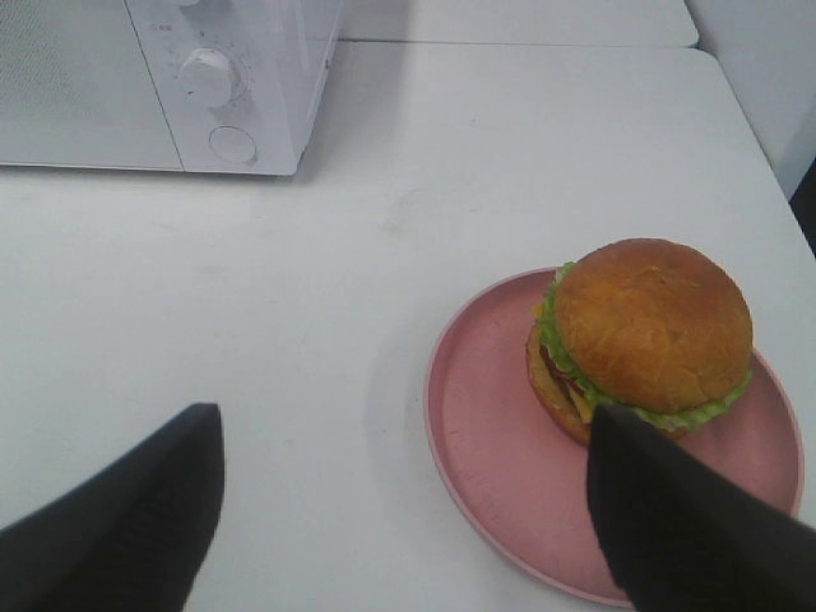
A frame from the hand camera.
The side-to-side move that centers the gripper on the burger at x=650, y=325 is 120 mm to the right.
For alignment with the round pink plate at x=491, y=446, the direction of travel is right.
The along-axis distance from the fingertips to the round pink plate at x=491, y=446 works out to 208 mm.
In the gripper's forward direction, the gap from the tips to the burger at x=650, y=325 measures 175 mm.
